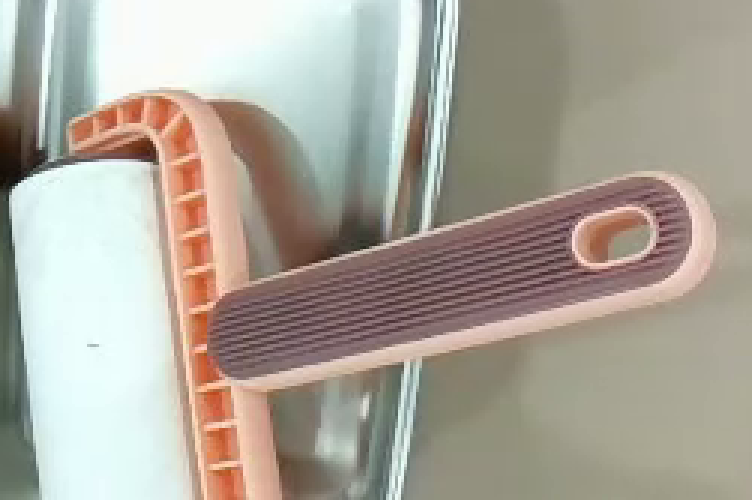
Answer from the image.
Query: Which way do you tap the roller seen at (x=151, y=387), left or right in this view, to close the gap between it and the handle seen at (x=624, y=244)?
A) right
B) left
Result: A
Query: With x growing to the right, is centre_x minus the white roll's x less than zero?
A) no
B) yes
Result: A
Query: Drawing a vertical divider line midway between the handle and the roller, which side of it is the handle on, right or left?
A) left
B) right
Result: B
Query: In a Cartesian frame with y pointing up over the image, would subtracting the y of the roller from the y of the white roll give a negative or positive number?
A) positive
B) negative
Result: A
